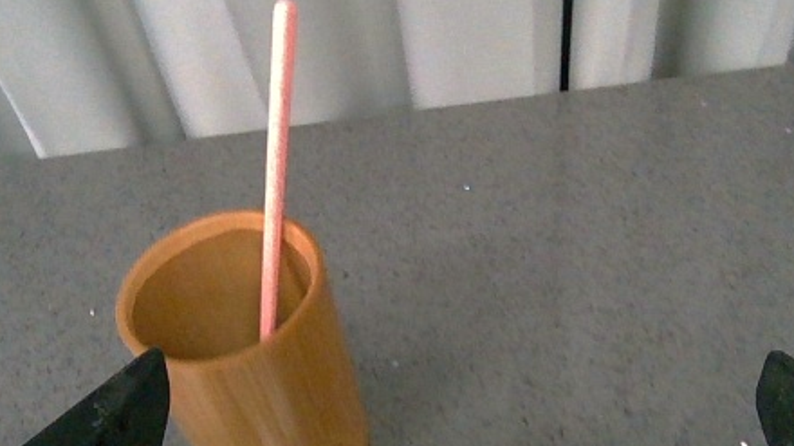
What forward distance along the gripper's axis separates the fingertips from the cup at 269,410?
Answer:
11.8 cm more.
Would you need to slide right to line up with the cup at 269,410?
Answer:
no
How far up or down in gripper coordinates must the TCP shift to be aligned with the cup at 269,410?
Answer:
Go 13.0 cm down.
